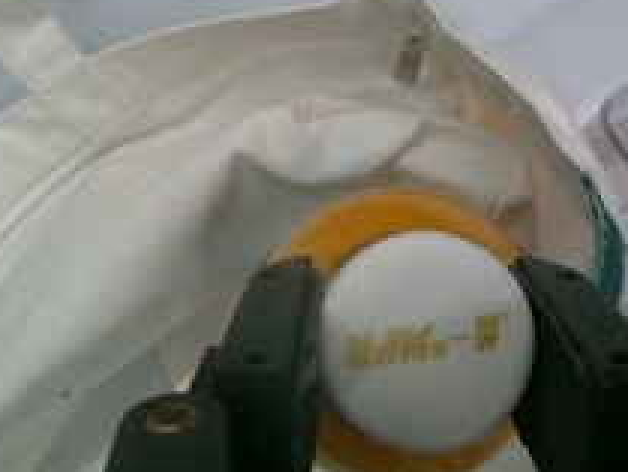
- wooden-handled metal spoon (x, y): wooden-handled metal spoon not visible
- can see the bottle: yes
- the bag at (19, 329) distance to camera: 191 mm
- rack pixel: no rack visible
